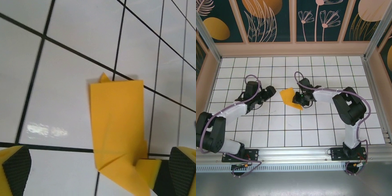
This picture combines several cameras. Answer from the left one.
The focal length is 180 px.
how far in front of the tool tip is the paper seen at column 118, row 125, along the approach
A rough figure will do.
About 115 mm.
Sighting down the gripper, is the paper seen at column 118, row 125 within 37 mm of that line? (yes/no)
No.
